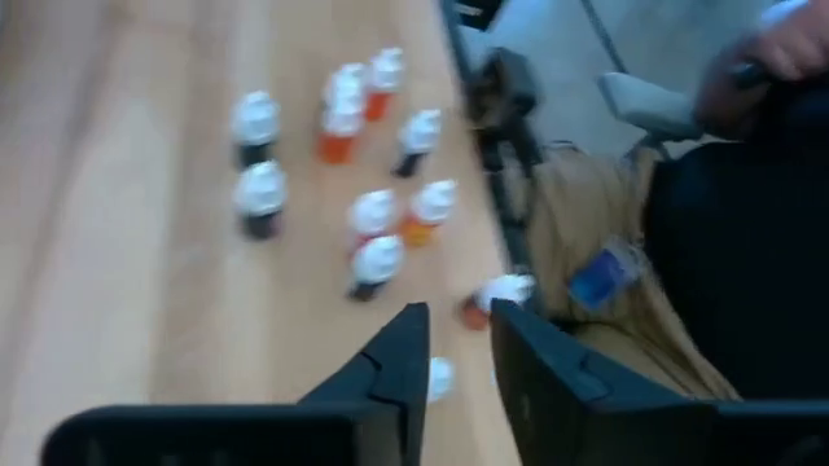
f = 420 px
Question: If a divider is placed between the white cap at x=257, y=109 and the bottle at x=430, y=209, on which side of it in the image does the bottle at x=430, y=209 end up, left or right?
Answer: Right

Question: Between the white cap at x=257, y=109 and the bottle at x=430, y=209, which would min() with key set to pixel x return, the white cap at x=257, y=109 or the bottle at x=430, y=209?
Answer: The white cap

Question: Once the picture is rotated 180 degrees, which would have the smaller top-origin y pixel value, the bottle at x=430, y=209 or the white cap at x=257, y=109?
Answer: The bottle

